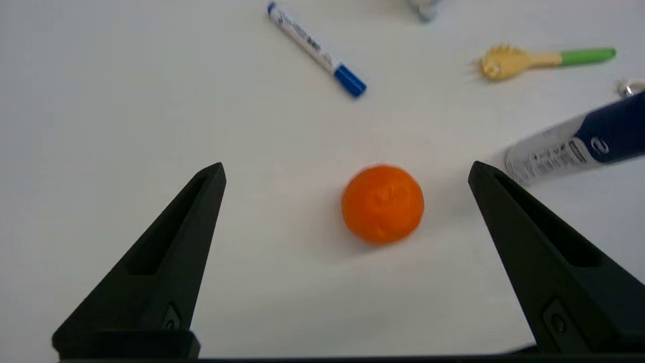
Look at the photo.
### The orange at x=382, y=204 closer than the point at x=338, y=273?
Yep.

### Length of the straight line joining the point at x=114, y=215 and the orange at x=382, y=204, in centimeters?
26.7 cm.

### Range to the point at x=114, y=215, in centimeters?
32.6 cm.

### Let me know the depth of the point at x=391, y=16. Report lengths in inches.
15.4 in.

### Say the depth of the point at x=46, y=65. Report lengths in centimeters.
34.5 cm.

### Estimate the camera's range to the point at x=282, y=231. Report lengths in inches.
13.2 in.

